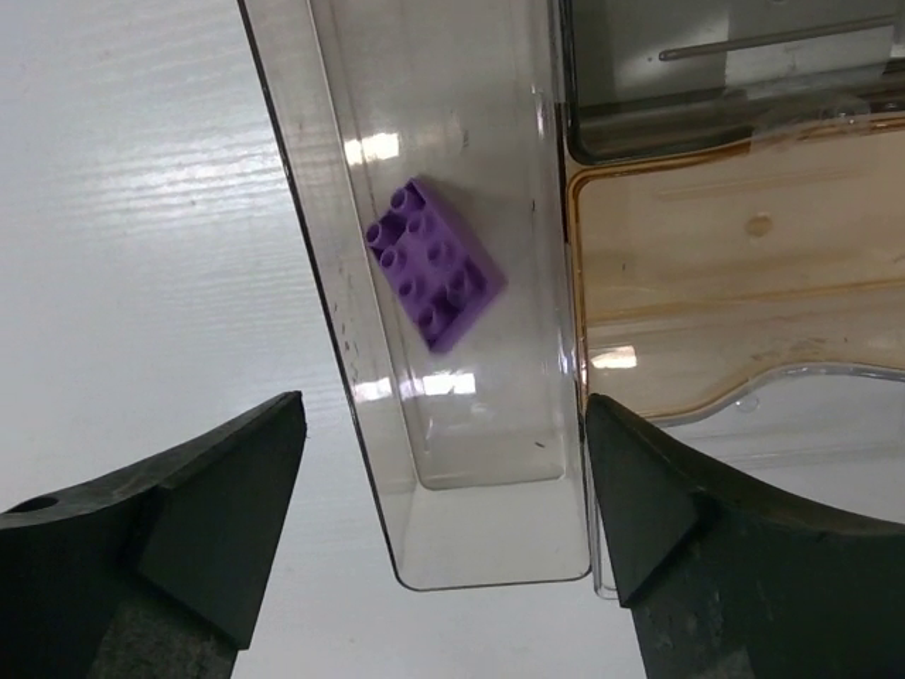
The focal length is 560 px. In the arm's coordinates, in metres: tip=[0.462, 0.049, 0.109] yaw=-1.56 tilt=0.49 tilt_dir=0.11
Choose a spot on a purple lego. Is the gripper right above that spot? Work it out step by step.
Purple lego: pixel (441, 272)
Going straight down, the gripper lands at: (456, 340)
Error right in the picture: about -0.006 m
Error up in the picture: about 0.022 m
Picture right, in the arm's axes = (cos(yaw), sin(yaw)) = (cos(-1.56), sin(-1.56)) = (0.011, -1.000)
Picture up, in the arm's axes = (-sin(yaw), cos(yaw)) = (1.000, 0.011)
Move = error right * picture right + error up * picture up = -0.006 * (0.011, -1.000) + 0.022 * (1.000, 0.011) = (0.022, 0.006) m
Goal = tip + move = (0.462, 0.049) + (0.022, 0.006) = (0.484, 0.055) m
Length of the move = sqrt(0.022^2 + 0.006^2) = 0.023 m
Lined up (within 0.02 m)? 0.023 >= 0.02, so no
